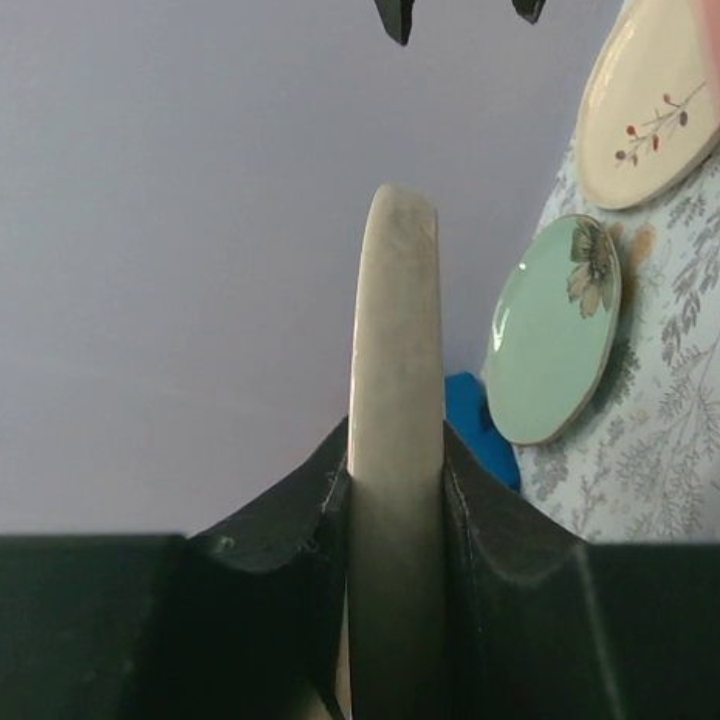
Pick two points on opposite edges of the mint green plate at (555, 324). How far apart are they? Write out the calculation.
Physical size ≈ 19.2 cm
Edges: (519, 443), (585, 217)
Size in pixels = sqrt((585 - 519)^2 + (443 - 217)^2) = 235 px
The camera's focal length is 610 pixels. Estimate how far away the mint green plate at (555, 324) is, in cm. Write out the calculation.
Depth = focal length * physical size / size in pixels = 610 * 19.2 / 235 = 49.8 cm
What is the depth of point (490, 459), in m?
0.54
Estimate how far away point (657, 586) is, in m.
0.03
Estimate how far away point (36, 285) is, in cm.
58.8
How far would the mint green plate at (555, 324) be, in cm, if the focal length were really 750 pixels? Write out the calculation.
Depth = focal length * physical size / size in pixels = 750 * 19.2 / 235 = 61.3 cm
